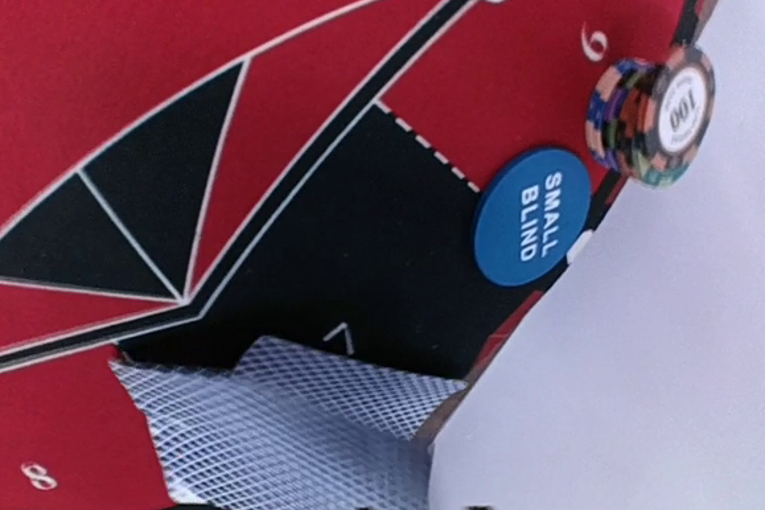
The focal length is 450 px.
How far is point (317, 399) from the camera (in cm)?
12.6
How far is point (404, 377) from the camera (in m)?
0.140
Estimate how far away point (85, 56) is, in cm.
6.1
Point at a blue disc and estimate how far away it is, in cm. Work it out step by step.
Location: (535, 204)
Edges: (489, 278), (572, 153)
Size in pixels = √((572 − 489)² + (278 − 153)²) = 150 px
Physical size ≈ 4.8 cm
Depth = focal length × physical size / size in pixels = 450 × 4.8 / 150 = 14.4 cm
